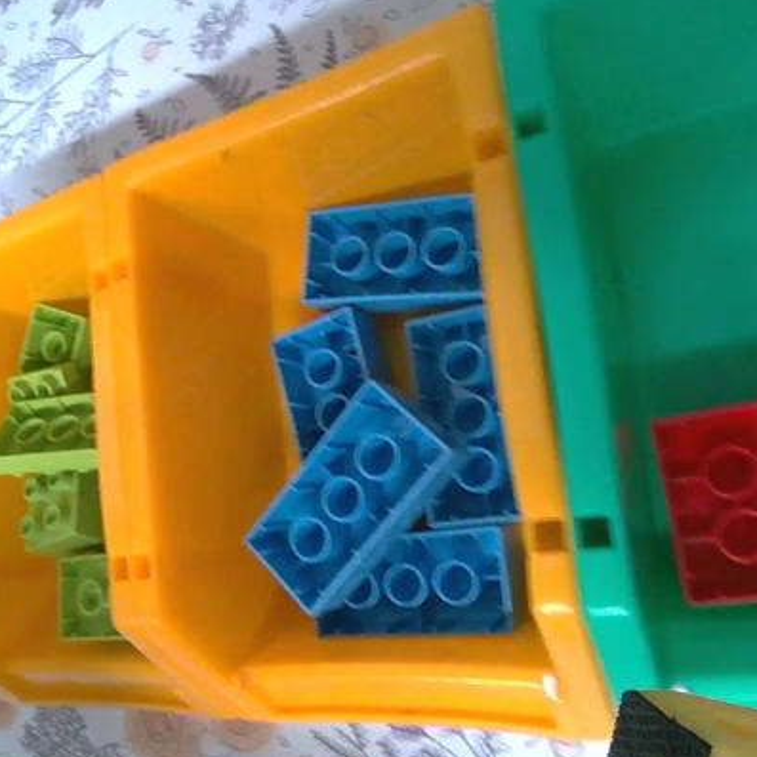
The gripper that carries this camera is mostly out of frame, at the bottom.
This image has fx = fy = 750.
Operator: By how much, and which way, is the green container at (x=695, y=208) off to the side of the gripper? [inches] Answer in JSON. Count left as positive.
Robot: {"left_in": -5}
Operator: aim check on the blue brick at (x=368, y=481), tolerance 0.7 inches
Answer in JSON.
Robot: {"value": false}
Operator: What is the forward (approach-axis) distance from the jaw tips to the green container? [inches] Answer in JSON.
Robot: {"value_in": 6}
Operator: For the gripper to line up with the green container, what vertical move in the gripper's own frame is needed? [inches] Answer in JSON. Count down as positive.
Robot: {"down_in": -2}
